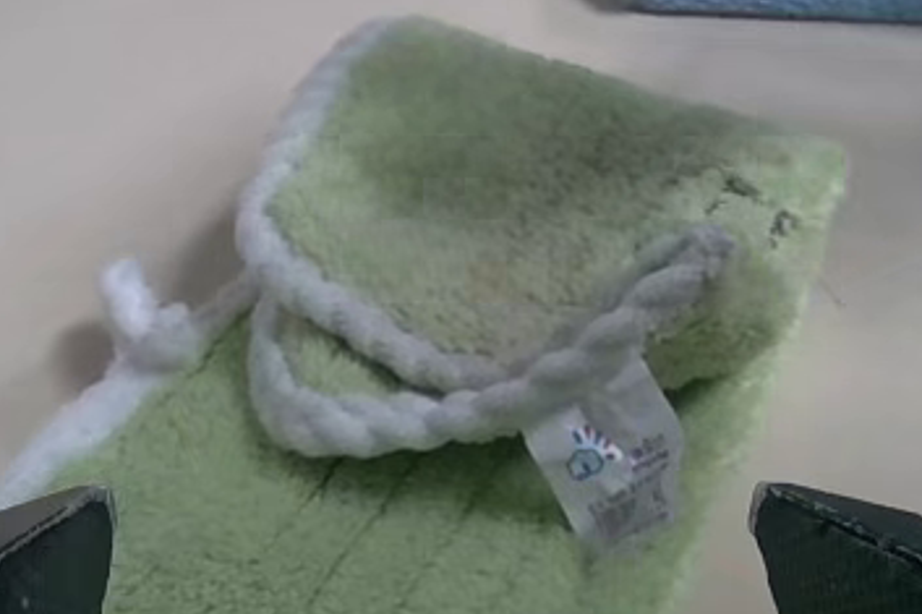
Operator: I'm about to grab the small white tag located at column 609, row 453. How wide is it? Answer in centimetres.
Robot: 2.5 cm
Operator: In this picture, how far from the camera is the small white tag located at column 609, row 453? Answer in centimetres.
Robot: 17.8 cm
